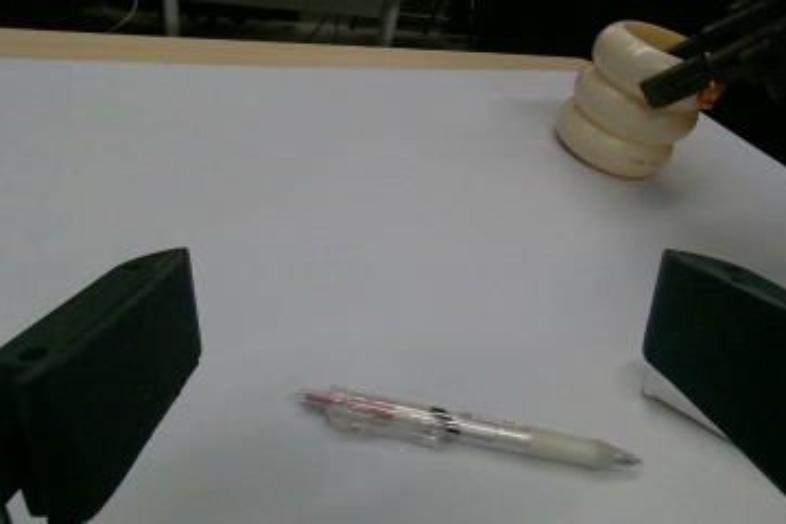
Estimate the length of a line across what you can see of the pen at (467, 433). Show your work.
Actual size ≈ 15.2 cm
Edges: (302, 401), (638, 468)
Size in pixels = √((638 - 302)² + (468 - 401)²) = 343 px
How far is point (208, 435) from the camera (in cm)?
17.6
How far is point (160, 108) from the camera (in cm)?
32.2
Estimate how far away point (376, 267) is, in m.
0.262
